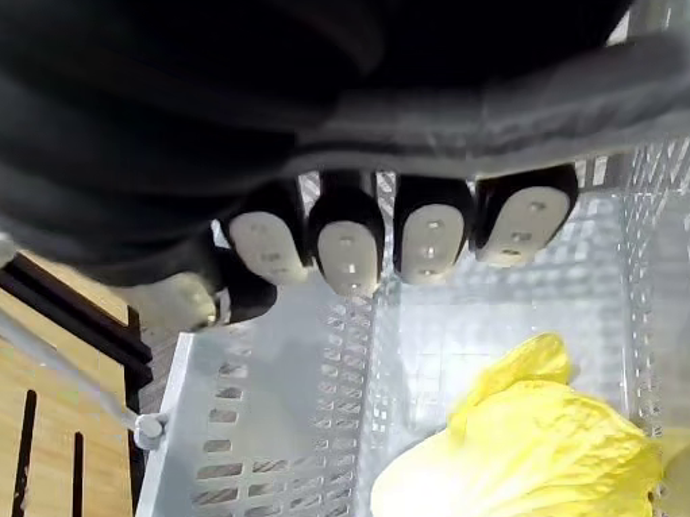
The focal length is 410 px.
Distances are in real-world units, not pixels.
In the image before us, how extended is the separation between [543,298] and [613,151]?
0.28 m

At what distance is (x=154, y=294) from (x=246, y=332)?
152 mm

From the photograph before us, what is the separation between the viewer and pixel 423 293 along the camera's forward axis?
36.0 cm

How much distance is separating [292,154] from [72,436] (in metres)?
0.72

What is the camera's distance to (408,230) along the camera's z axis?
8.4 centimetres

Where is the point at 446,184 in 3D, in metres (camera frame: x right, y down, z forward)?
(0.019, -0.014, 0.077)

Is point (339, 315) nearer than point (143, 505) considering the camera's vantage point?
No

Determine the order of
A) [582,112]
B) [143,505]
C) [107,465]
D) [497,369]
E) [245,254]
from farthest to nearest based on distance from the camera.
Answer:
[107,465] > [497,369] > [143,505] > [245,254] > [582,112]

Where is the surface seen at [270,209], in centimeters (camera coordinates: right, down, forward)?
(-1.4, -0.9, 7.7)

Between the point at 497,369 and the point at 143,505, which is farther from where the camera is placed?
the point at 497,369

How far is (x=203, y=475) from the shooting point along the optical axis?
19.3 cm

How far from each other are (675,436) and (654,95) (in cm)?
17.8

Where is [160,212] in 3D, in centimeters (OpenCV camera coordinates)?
(-2.8, -0.7, 6.3)

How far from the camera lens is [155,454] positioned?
0.19m

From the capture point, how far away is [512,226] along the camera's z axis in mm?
83

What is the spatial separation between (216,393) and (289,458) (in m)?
0.07

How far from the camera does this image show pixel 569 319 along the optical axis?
30.3cm

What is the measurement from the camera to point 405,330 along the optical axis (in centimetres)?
35.7

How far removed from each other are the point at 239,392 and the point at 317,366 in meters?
0.08

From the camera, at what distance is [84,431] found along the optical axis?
61.9 centimetres

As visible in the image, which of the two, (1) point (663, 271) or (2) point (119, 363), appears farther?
(2) point (119, 363)

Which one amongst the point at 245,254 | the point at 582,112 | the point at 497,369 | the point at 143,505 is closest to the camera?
the point at 582,112

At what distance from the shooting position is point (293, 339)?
271 mm
